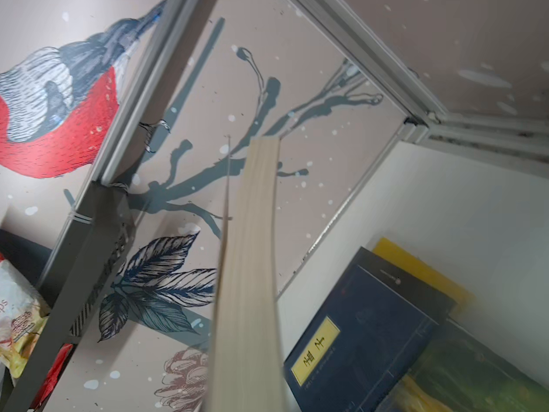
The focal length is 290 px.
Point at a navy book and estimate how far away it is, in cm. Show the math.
Position in the image: (365, 337)
Opposite edges: (308, 326), (394, 384)
Size in the image = √((394 − 308)² + (384 − 326)²) = 104 px
Physical size ≈ 13.5 cm
Depth = focal length × physical size ÷ size in the image = 290 × 13.5 ÷ 104 = 37.6 cm
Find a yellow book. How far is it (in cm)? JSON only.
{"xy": [389, 251], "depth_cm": 41.6}
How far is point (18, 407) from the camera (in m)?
0.49
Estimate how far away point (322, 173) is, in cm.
58.1
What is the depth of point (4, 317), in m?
0.49
